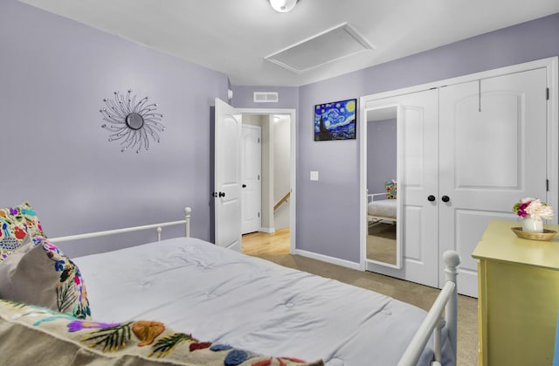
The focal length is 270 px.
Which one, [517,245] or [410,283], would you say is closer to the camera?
[517,245]

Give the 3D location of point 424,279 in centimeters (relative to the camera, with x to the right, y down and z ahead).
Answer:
(151, 100, 282)

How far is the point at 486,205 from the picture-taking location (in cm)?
245

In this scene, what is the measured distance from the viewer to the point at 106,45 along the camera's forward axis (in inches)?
95.0

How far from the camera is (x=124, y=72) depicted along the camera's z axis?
2539 mm

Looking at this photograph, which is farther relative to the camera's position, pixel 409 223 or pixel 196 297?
pixel 409 223

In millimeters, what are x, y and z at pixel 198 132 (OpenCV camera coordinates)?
(-946, -593, 3172)

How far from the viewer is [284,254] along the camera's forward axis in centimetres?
394

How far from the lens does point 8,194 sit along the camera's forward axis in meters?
1.93

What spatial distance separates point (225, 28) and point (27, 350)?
2510 mm

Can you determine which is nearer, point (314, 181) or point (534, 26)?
point (534, 26)

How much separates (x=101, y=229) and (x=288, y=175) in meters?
3.87

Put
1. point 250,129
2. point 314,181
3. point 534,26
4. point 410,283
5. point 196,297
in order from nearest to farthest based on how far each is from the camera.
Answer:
1. point 196,297
2. point 534,26
3. point 410,283
4. point 314,181
5. point 250,129

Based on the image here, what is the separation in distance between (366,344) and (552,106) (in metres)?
2.55

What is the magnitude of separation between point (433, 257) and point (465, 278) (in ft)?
1.00

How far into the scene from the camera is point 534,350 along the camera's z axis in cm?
118

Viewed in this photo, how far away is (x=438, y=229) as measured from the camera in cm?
272

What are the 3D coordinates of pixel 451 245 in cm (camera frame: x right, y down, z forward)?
(168, 61, 265)

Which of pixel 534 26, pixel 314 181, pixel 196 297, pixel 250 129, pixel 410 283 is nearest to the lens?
pixel 196 297

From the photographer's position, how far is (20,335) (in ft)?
1.51

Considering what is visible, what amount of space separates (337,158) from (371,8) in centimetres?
177

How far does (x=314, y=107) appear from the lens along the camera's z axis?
3.71 meters

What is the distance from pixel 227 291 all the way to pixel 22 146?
196cm
